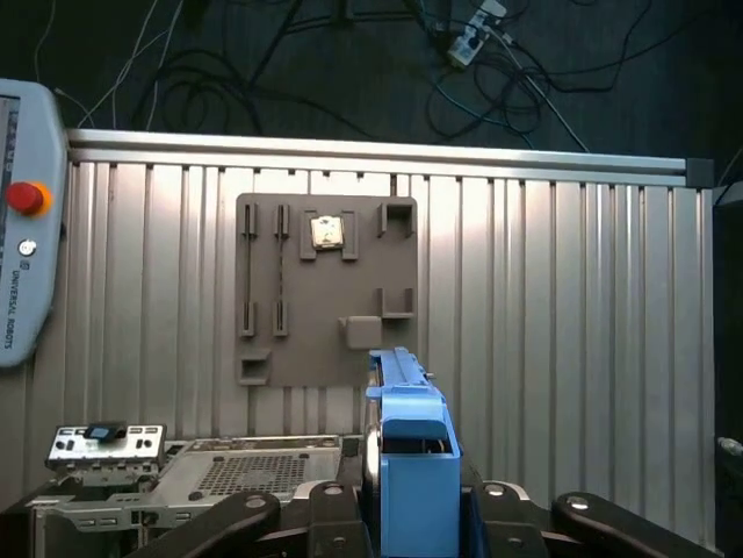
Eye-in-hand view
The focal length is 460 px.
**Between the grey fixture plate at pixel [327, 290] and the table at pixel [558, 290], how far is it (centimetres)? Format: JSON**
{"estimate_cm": 28.5}

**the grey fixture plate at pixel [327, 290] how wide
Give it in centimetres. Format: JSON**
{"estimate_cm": 20.3}

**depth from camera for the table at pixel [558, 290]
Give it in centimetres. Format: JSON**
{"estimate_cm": 56.7}

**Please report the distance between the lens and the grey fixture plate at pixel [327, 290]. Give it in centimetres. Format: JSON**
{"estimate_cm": 52.7}

